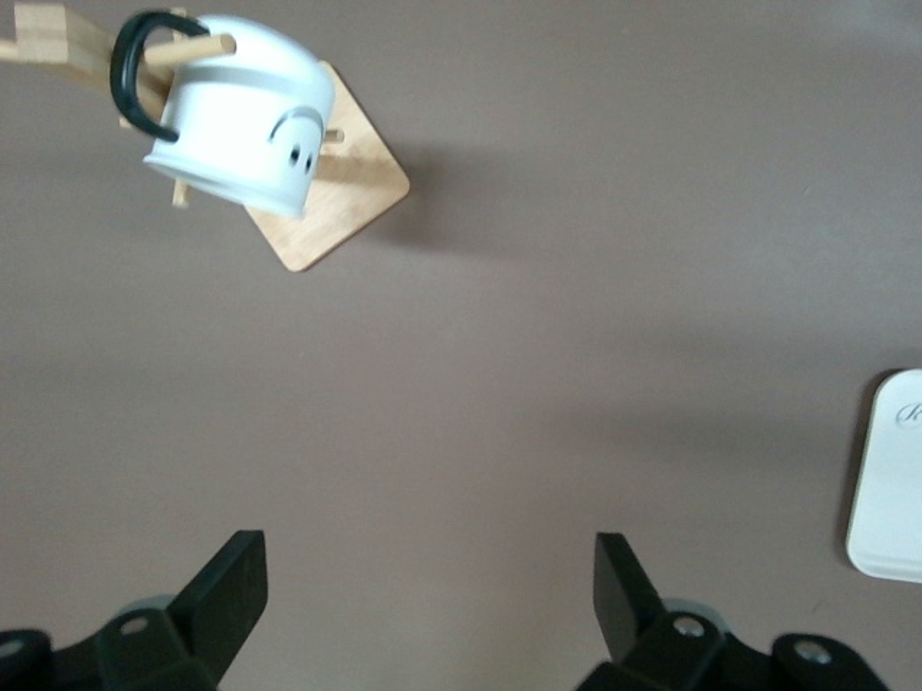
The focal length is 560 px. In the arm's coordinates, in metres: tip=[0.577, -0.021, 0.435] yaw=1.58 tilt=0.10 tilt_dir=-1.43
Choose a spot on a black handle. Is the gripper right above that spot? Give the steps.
Black handle: pixel (130, 43)
Going straight down, the gripper lands at: (499, 367)
Error right in the picture ≈ -0.165 m
Error up in the picture ≈ 0.206 m
Picture right, in the arm's axes = (cos(yaw), sin(yaw)) = (cos(1.58), sin(1.58)) = (-0.009, 1.000)
Picture up, in the arm's axes = (-sin(yaw), cos(yaw)) = (-1.000, -0.009)
Move = error right * picture right + error up * picture up = -0.165 * (-0.009, 1.000) + 0.206 * (-1.000, -0.009) = (-0.205, -0.167) m
Goal = tip + move = (0.577, -0.021) + (-0.205, -0.167) = (0.372, -0.188) m
Length of the move = sqrt((-0.205)^2 + (-0.167)^2) = 0.264 m
Lined up (within 0.02 m)? 0.264 >= 0.02, so no
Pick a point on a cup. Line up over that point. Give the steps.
Cup: pixel (238, 133)
Going straight down, the gripper lands at: (499, 367)
Error right in the picture ≈ -0.124 m
Error up in the picture ≈ 0.167 m
Picture right, in the arm's axes = (cos(yaw), sin(yaw)) = (cos(1.58), sin(1.58)) = (-0.009, 1.000)
Picture up, in the arm's axes = (-sin(yaw), cos(yaw)) = (-1.000, -0.009)
Move = error right * picture right + error up * picture up = -0.124 * (-0.009, 1.000) + 0.167 * (-1.000, -0.009) = (-0.166, -0.126) m
Goal = tip + move = (0.577, -0.021) + (-0.166, -0.126) = (0.411, -0.147) m
Length of the move = sqrt((-0.166)^2 + (-0.126)^2) = 0.208 m
Lined up to begin with (within 0.02 m)? 0.208 >= 0.02, so no
